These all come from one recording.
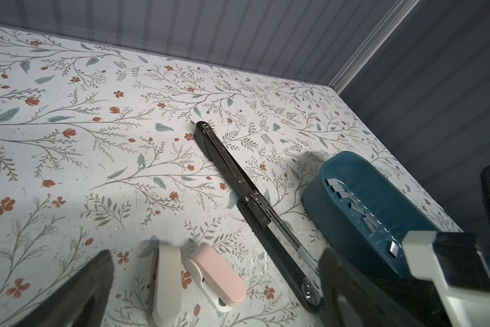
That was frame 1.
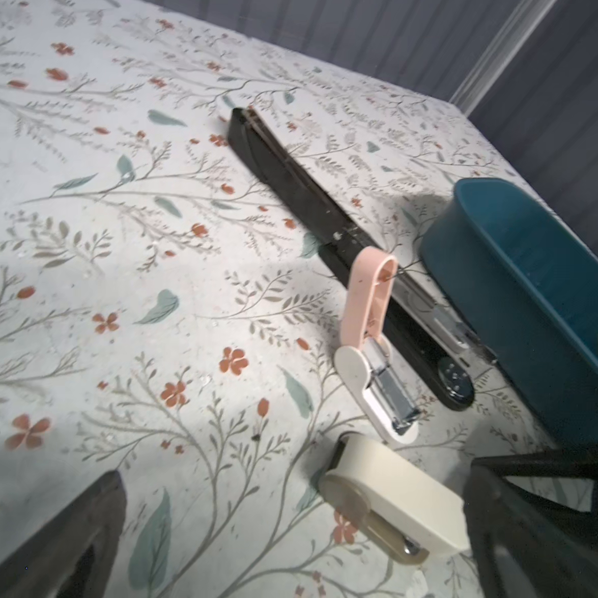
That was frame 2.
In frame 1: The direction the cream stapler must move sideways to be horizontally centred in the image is right.
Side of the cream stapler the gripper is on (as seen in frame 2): left
